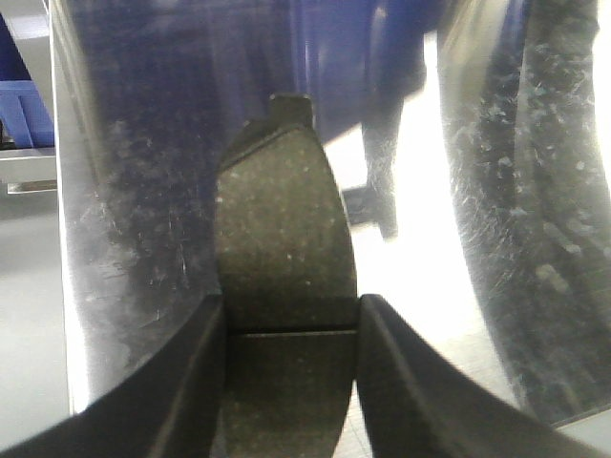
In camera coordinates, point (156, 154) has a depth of 33 centimeters.
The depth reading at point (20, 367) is 93 centimeters.
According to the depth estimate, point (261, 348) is 11 centimeters from the camera.
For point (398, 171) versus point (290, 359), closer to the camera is point (290, 359).
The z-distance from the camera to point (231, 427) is 12 centimeters.
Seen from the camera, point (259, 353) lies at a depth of 11 centimeters.
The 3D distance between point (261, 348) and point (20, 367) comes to 101 centimeters.
